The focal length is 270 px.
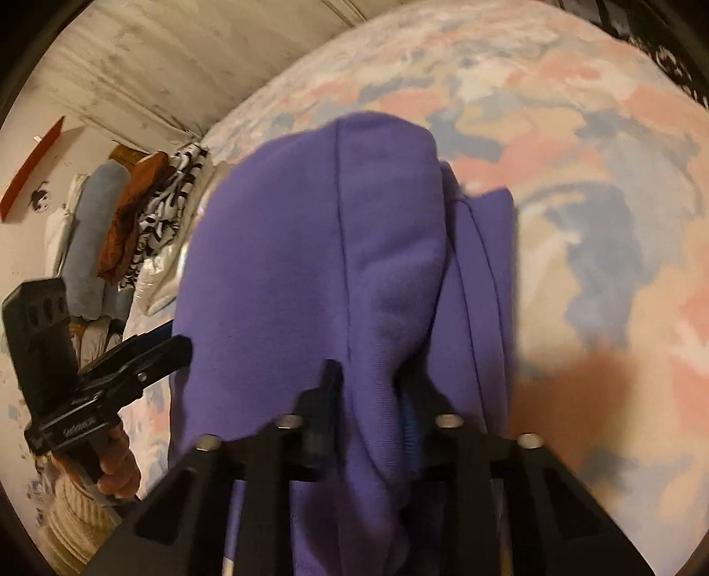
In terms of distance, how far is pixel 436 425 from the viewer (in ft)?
0.23

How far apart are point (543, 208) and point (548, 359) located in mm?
143

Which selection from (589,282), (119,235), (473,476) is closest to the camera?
(473,476)

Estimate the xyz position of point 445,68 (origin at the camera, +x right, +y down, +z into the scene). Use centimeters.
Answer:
(17.0, -42.5, 35.7)

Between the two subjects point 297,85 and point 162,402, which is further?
point 297,85

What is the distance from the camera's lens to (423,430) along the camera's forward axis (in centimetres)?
6.9

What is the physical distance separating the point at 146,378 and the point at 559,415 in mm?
298

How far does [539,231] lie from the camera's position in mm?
206

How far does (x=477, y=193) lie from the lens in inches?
9.85

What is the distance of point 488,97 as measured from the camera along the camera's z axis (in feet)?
0.94

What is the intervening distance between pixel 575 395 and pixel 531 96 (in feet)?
1.25

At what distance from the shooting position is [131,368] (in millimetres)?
138

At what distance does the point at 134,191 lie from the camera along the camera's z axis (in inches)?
15.58

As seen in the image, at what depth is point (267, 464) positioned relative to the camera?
58mm

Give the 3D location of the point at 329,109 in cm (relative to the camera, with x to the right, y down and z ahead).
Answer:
(-4.8, -38.4, 46.8)

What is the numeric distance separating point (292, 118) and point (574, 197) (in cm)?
59.9

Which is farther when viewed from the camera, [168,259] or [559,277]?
[168,259]

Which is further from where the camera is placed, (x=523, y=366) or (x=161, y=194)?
(x=161, y=194)

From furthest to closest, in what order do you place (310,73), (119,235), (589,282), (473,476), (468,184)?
1. (310,73)
2. (119,235)
3. (468,184)
4. (589,282)
5. (473,476)

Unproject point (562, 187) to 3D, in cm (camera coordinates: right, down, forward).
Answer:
(21.2, -11.1, 20.3)

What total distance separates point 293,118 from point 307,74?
0.32 metres

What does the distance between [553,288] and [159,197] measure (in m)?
0.61

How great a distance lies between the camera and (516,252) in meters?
0.21
